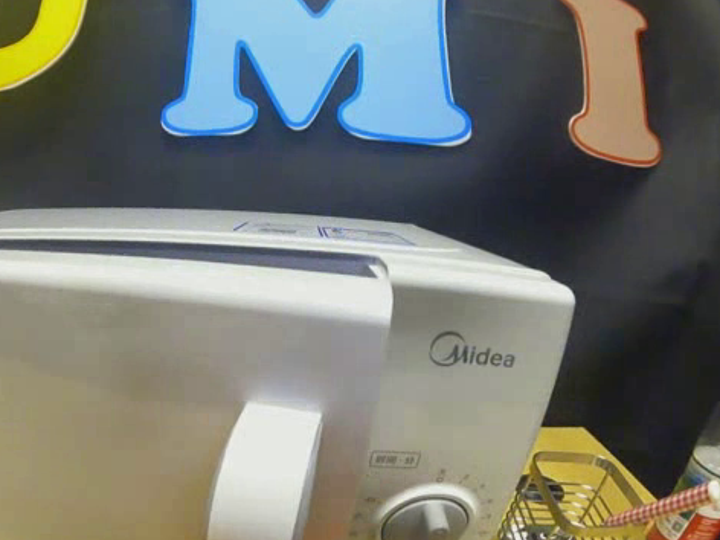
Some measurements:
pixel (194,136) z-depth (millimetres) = 515
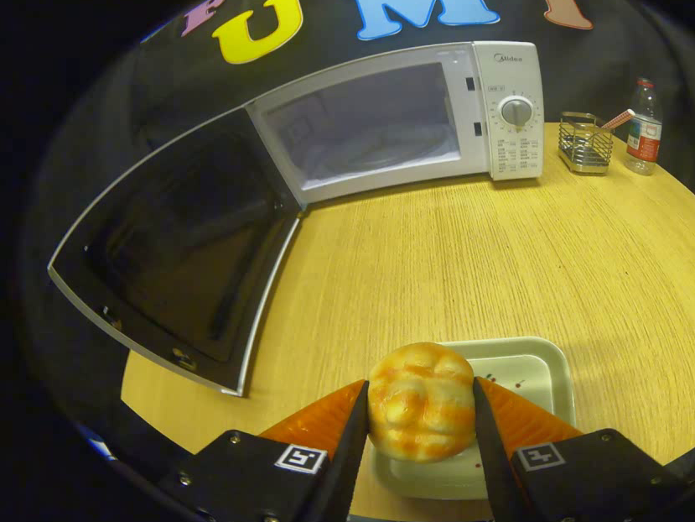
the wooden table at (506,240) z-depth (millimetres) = 264
